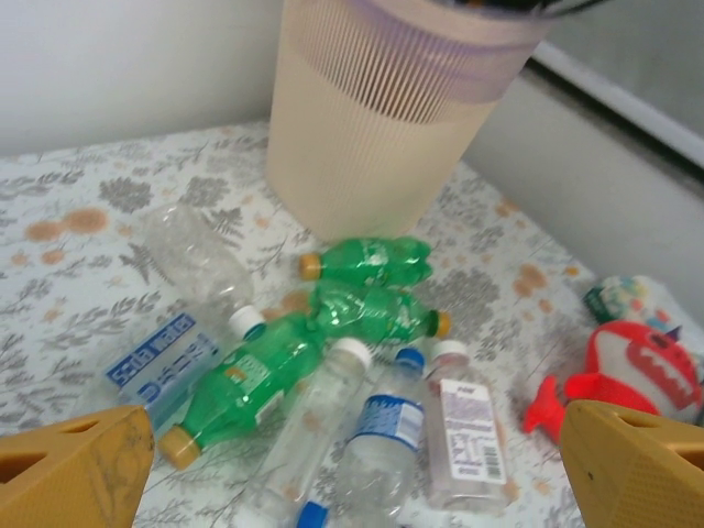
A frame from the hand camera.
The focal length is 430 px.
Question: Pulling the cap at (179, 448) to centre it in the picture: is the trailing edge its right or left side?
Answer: left

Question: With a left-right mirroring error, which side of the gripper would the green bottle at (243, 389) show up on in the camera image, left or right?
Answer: right

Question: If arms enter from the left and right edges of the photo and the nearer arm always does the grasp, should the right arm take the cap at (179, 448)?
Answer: no

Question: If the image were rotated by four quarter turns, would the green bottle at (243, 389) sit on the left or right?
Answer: left

